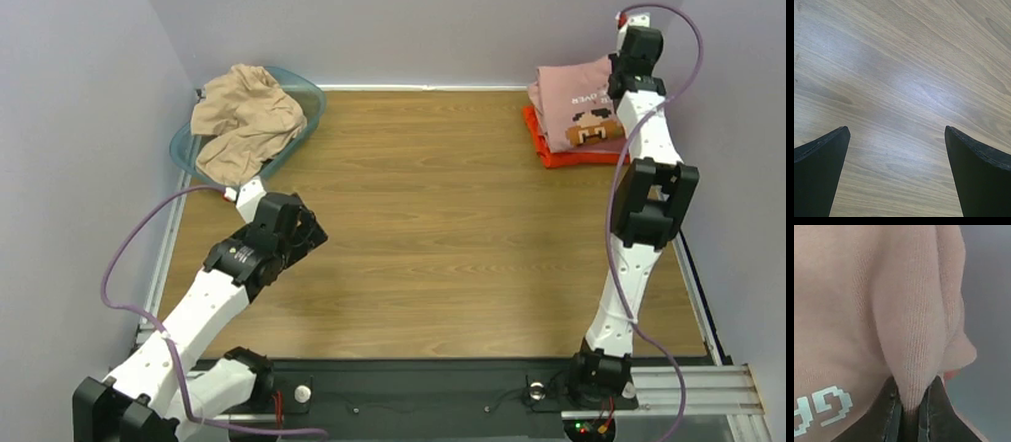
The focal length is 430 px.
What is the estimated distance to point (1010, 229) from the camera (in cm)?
25.3

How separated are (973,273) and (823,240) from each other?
16.1 centimetres

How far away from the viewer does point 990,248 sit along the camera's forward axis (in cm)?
27.3

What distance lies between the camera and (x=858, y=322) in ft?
0.496

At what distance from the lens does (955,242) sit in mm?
147

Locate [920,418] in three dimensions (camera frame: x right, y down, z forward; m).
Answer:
(0.004, 0.021, 0.102)

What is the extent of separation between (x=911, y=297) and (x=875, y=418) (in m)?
0.046

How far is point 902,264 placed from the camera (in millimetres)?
139

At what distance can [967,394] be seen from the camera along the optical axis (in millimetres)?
317

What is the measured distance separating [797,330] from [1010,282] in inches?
6.04

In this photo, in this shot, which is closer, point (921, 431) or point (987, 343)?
point (921, 431)

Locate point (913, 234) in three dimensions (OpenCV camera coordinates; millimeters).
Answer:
(4, -32, 138)

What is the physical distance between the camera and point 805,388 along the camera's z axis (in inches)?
6.11

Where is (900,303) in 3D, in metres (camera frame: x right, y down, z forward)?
(0.000, -0.010, 0.137)

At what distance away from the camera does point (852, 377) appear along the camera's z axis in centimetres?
15.4

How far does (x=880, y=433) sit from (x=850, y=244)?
0.078m

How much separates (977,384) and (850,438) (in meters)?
0.227

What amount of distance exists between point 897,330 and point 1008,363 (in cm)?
16.6

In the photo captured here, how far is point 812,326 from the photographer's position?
0.157 m
